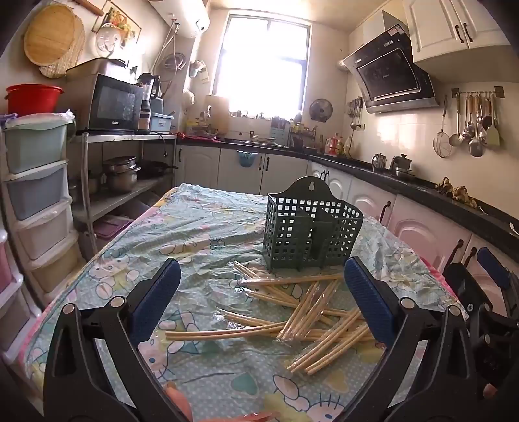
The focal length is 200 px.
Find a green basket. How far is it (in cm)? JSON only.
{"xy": [310, 227], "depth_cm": 32.7}
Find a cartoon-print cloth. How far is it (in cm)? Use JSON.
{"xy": [199, 226], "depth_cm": 45.9}
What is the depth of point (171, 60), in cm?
147.7
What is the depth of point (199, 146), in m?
1.701
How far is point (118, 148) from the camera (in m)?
1.269
